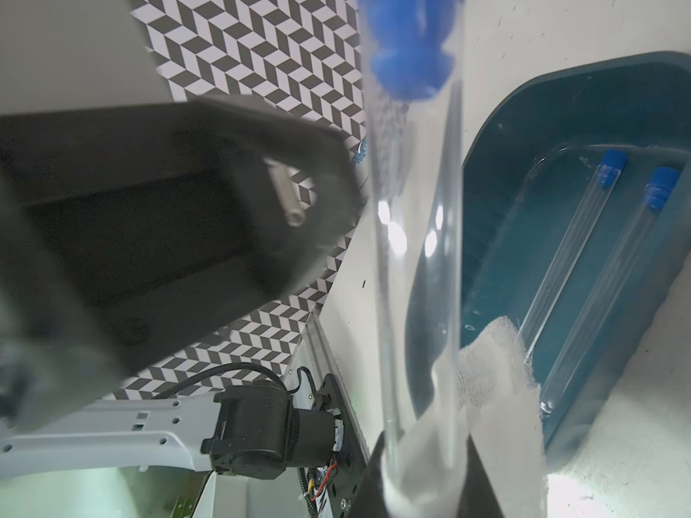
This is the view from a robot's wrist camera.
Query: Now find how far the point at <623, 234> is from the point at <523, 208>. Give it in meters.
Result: 0.082 m
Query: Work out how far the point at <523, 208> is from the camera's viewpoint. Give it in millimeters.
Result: 249 mm
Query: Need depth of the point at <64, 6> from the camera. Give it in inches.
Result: 4.0 in
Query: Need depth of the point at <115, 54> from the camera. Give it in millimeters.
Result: 110 mm
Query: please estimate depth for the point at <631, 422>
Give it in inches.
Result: 5.7 in
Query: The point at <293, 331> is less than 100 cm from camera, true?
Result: yes
